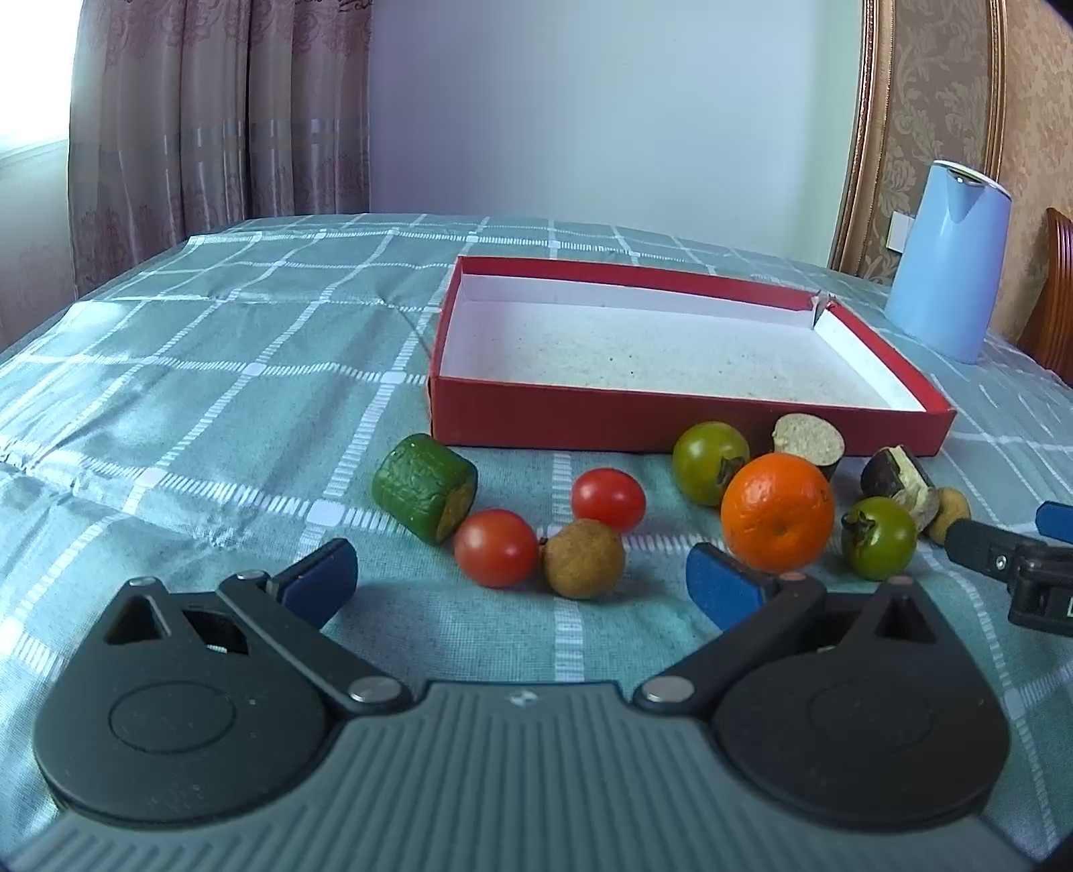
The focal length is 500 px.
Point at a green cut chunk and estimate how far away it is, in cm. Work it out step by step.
Position in the image: (426, 485)
Edges: (399, 522), (453, 451)
Size in pixels = √((453 − 399)² + (522 − 451)²) = 89 px
Real size ≈ 3.0 cm
Depth = focal length × real size ÷ size in pixels = 500 × 3.0 ÷ 89 = 16.9 cm
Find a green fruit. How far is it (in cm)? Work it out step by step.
Position in the image: (709, 455)
Edges: (684, 494), (729, 426)
Size in pixels = √((729 − 684)² + (494 − 426)²) = 82 px
Real size ≈ 3.3 cm
Depth = focal length × real size ÷ size in pixels = 500 × 3.3 ÷ 82 = 20.1 cm
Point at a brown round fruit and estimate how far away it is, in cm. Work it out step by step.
Position in the image: (583, 555)
Edges: (544, 571), (622, 547)
Size in pixels = √((622 − 544)² + (571 − 547)²) = 82 px
Real size ≈ 2.5 cm
Depth = focal length × real size ÷ size in pixels = 500 × 2.5 ÷ 82 = 15.2 cm
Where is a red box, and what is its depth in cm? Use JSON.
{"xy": [695, 346], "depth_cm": 32.7}
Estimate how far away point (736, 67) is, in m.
0.846
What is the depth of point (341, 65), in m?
1.003
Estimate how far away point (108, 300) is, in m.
0.353
